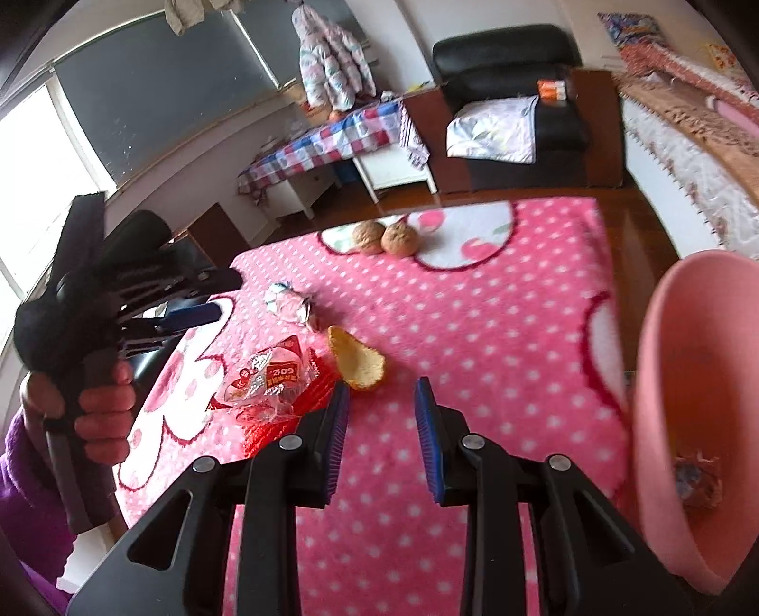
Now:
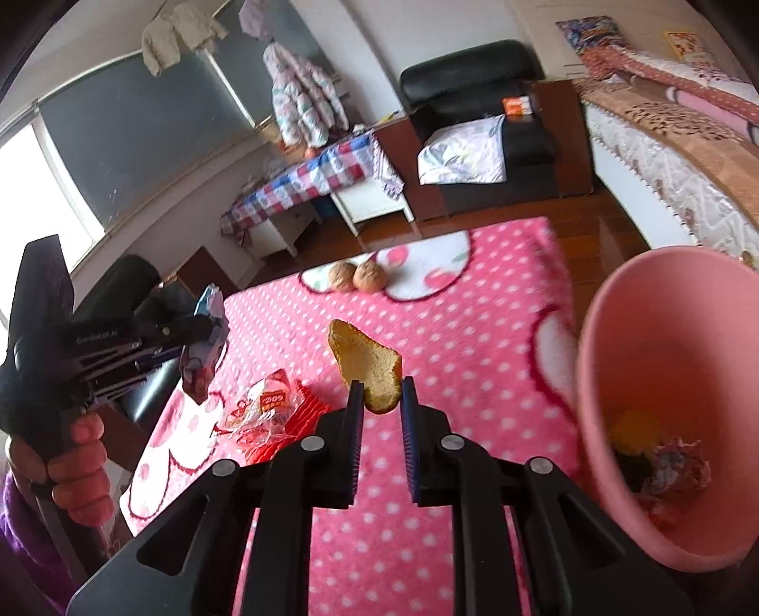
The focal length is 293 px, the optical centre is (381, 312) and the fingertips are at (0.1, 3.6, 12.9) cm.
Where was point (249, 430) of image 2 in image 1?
[250, 405]
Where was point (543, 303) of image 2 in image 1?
[596, 290]
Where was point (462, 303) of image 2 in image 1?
[504, 279]
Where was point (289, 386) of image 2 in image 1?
[300, 357]
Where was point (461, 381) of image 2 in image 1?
[503, 366]
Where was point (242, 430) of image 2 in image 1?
[243, 405]
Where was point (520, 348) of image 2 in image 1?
[571, 336]
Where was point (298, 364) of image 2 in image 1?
[312, 330]
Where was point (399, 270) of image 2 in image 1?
[433, 235]
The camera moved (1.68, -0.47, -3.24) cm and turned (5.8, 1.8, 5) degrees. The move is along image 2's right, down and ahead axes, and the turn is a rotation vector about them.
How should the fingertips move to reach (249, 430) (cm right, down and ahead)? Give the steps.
Same point in image 1: (250, 405)
Lens distortion: too large to triangulate
Depth: about 20.4 cm
Right of the camera: about -10.6 cm
Down from the camera: about 9.5 cm
Offset = (right, down, depth) - fingertips = (-10.6, 9.5, 20.4) - (0.1, 3.6, 12.9) = (-10.7, 5.9, 7.5) cm
Is that point where the fingertips would close? no
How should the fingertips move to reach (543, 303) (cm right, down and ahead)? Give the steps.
Same point in image 1: (596, 290)
Lens distortion: too large to triangulate
Depth: about 19.8 cm
Right of the camera: about 12.4 cm
Down from the camera: about -0.6 cm
Offset = (right, down, depth) - fingertips = (12.4, -0.6, 19.8) - (0.1, 3.6, 12.9) = (12.3, -4.2, 6.9) cm
Is that point where the fingertips would close? no
